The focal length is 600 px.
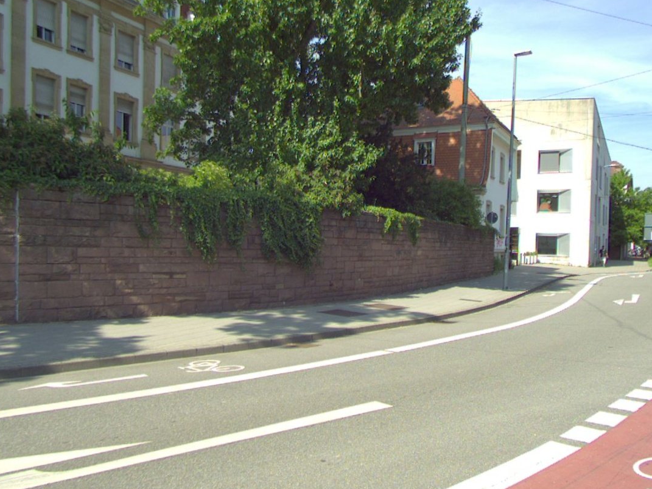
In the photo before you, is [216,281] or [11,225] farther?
[216,281]

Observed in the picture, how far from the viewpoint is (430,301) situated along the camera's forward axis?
1689 cm

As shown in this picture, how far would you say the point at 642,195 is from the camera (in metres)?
79.5

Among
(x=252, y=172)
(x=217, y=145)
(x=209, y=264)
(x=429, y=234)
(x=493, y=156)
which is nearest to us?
(x=209, y=264)

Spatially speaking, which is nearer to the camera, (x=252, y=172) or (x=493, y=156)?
(x=252, y=172)

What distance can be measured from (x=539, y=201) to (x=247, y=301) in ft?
148

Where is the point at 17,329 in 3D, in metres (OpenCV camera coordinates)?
(-4.99, 1.32, 9.46)

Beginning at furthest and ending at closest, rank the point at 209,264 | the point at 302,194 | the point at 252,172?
1. the point at 252,172
2. the point at 302,194
3. the point at 209,264

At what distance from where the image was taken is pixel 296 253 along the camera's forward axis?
46.6 feet

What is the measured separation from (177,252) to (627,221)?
81907 millimetres

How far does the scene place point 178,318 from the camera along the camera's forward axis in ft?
37.5

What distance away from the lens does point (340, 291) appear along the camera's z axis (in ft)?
52.7

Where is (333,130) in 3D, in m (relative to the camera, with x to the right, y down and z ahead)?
(0.21, -3.51, 19.45)

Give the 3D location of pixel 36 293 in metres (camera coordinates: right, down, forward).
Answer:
(-5.02, 0.81, 10.18)

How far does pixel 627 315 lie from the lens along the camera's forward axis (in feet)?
49.9

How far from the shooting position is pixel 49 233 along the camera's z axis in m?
10.3

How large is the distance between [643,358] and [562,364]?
1.44 meters

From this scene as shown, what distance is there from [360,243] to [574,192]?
40685 mm

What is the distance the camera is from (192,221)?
12165mm

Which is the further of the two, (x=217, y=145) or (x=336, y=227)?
(x=217, y=145)

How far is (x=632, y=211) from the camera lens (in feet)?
258

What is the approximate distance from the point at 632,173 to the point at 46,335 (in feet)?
281

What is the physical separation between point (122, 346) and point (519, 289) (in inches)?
662
